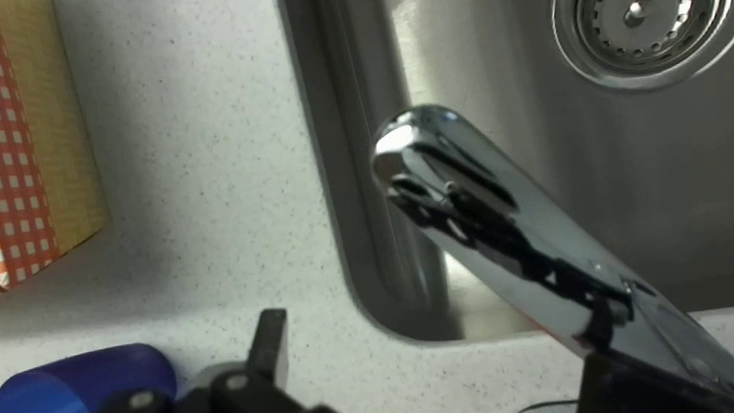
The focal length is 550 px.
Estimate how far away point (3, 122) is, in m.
0.256
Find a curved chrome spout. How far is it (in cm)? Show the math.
Location: (451, 179)
Opposite edges: (540, 325), (605, 250)
Apparent size = √((605 − 540)² + (325 − 250)²) = 99 px
Real size ≈ 2.3 cm
Distance = focal length × real size ÷ apparent size = 550 × 2.3 ÷ 99 = 12.8 cm
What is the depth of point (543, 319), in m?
0.134
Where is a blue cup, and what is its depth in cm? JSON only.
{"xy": [47, 400], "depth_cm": 31.8}
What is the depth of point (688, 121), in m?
0.354
